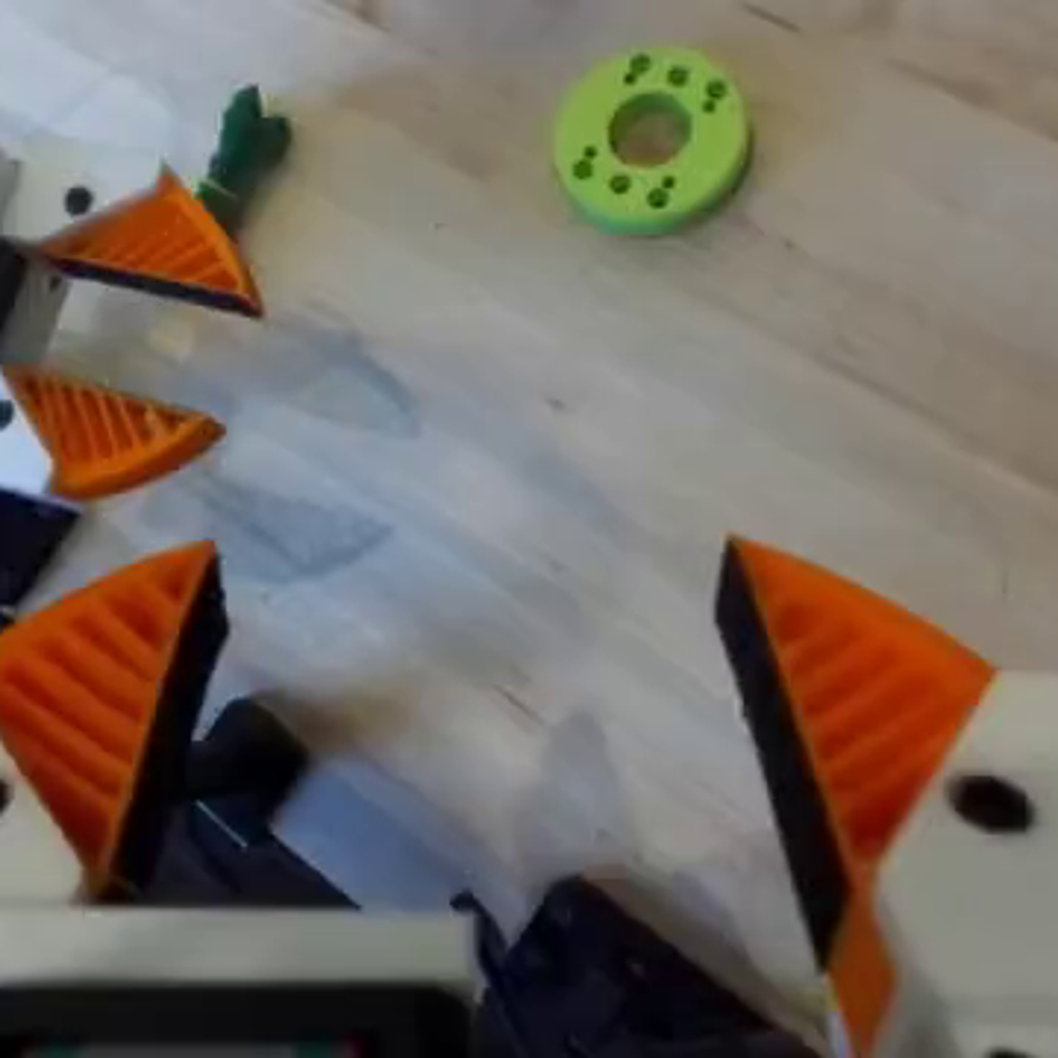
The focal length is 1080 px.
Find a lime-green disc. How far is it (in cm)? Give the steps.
Location: (650, 121)
Edges: (553, 141), (750, 141)
Apparent span = 750 - 553 = 197 px
Physical span ≈ 8.9 cm
Distance = focal length * physical span / apparent span = 1080 * 8.9 / 197 = 48.8 cm
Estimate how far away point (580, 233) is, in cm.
51.1
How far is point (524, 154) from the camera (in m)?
0.525
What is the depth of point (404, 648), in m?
0.497
